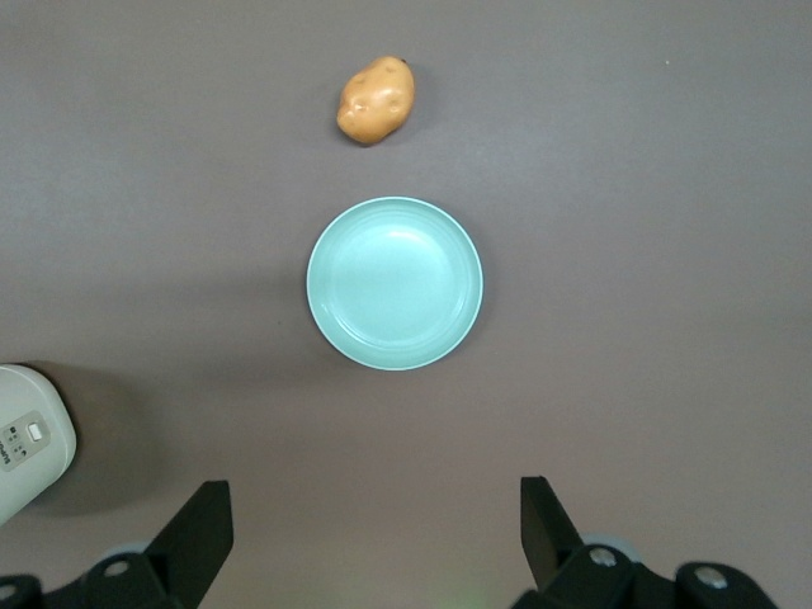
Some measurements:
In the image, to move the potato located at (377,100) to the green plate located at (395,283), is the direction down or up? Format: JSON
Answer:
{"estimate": "down"}
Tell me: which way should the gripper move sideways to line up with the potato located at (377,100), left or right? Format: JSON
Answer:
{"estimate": "left"}
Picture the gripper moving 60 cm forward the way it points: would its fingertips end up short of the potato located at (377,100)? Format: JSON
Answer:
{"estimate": false}
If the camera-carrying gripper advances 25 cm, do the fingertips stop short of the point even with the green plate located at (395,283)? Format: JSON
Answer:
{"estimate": true}
